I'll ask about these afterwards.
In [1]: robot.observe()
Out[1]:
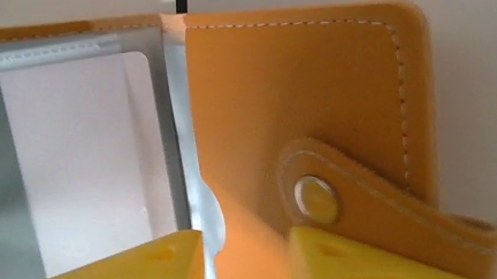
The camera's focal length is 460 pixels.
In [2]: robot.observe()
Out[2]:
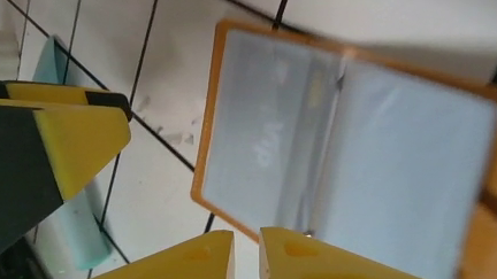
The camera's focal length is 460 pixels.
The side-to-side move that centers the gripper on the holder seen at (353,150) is 4.3 cm right.
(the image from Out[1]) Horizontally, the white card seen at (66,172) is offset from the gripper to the left.
